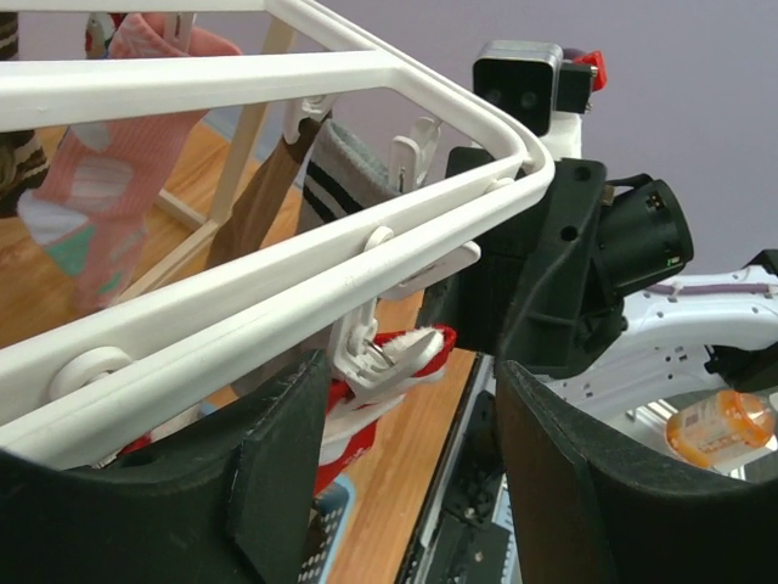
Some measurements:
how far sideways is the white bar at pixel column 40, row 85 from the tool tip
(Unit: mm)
left 91
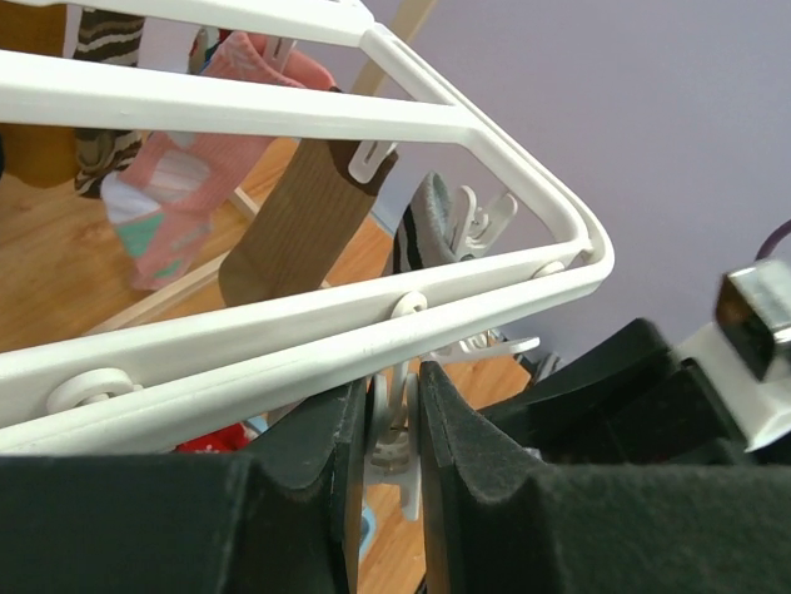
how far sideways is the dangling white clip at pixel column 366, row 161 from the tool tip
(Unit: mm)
left 15
